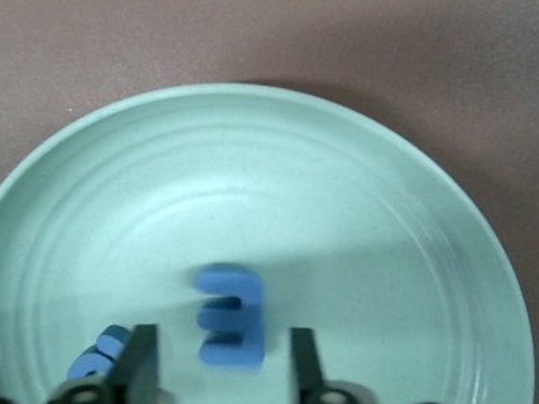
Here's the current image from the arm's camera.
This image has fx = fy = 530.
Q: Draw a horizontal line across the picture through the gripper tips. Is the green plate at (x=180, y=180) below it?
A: No
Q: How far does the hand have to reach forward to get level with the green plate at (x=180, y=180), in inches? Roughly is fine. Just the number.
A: 1
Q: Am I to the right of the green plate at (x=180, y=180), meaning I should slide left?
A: Yes
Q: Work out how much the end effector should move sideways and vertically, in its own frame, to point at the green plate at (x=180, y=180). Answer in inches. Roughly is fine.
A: left: 1 / up: 2
